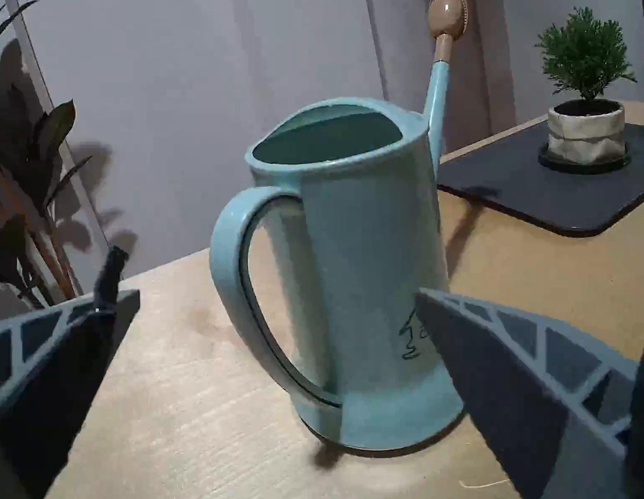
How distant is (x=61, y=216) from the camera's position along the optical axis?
132.7 cm

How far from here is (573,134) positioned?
21.61 inches

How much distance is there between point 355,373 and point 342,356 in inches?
0.58

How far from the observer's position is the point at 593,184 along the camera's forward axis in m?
0.524

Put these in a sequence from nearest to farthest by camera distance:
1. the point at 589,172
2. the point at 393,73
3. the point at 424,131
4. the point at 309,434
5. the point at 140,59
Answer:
the point at 424,131 → the point at 309,434 → the point at 589,172 → the point at 140,59 → the point at 393,73

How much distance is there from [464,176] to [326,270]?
461 mm

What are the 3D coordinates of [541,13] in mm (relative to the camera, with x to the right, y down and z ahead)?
(1167, -1193, 1917)

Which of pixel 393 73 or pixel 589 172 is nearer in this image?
pixel 589 172

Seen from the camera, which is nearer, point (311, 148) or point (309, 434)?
point (311, 148)

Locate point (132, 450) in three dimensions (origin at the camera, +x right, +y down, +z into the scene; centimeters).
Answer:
(-15.1, 16.7, 32.4)

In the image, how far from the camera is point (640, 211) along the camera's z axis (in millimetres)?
454

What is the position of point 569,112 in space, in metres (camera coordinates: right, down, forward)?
(0.382, -0.200, 0.592)

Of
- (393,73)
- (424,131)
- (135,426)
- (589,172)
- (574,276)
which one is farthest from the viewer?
(393,73)

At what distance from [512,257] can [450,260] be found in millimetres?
65

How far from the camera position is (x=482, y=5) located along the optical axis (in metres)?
1.904

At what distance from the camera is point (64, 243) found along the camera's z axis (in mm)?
1367

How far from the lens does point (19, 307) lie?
4.468 feet

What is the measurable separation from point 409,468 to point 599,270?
27.0 centimetres

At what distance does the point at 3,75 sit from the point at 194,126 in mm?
713

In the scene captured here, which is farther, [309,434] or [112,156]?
[112,156]

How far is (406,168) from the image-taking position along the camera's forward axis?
0.213 meters

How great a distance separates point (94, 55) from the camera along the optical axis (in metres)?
1.329

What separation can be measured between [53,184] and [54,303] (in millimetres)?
425
